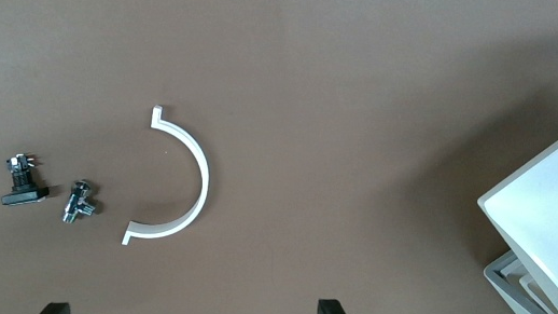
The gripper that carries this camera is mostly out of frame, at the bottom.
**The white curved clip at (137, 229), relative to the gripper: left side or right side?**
left

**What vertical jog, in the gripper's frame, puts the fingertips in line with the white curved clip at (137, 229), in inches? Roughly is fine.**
3 inches down

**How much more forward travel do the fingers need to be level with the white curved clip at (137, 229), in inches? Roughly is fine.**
16 inches

